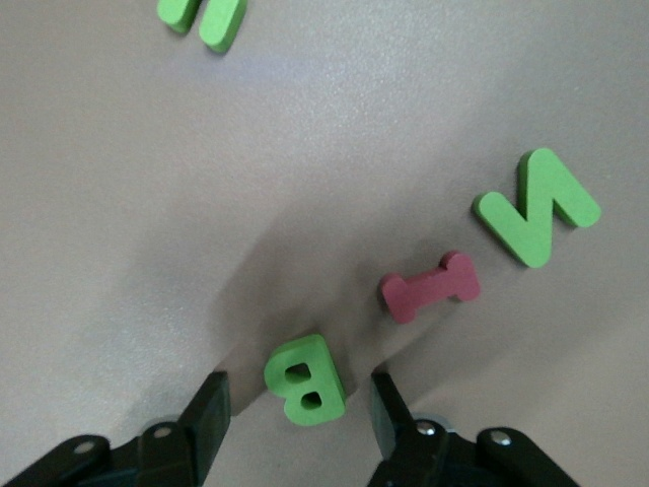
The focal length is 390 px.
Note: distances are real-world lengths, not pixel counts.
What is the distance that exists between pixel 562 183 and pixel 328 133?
79 mm

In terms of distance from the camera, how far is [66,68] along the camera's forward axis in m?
0.133

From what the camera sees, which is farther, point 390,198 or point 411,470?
point 390,198

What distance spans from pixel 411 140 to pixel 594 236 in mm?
74

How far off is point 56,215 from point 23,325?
47mm

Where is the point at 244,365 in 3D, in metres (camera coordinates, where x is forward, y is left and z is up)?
(0.152, 0.032, -0.047)

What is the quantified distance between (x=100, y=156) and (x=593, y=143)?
0.171 metres

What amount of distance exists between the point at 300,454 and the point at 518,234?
119 millimetres

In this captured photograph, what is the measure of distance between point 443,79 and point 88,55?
0.394 feet

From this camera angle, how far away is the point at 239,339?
15.0cm

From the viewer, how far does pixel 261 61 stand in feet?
0.429

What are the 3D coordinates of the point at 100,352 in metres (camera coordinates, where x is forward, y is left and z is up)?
(0.153, 0.089, -0.042)

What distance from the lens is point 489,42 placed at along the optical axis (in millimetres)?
127

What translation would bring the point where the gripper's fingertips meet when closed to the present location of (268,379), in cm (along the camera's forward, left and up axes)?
(-2.0, 1.1, 1.0)

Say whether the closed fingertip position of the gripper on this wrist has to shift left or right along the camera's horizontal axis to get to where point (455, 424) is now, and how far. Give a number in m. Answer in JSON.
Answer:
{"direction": "right", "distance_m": 0.062}

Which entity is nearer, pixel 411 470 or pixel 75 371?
pixel 411 470

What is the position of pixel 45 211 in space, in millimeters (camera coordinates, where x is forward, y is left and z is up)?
(143, 103, 12)

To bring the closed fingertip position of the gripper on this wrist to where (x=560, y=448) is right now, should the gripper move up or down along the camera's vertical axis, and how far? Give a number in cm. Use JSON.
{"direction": "down", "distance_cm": 2.1}

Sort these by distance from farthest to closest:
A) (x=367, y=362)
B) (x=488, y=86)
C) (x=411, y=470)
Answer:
(x=367, y=362)
(x=488, y=86)
(x=411, y=470)

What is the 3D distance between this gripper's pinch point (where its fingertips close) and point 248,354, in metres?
0.029

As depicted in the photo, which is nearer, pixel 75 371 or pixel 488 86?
pixel 488 86

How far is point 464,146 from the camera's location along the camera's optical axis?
0.133 m

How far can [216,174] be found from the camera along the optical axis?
0.138 meters

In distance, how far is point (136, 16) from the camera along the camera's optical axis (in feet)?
0.424

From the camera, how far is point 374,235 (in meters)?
0.140

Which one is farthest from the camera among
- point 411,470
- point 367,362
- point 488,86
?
point 367,362

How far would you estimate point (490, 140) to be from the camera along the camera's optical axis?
0.436 feet
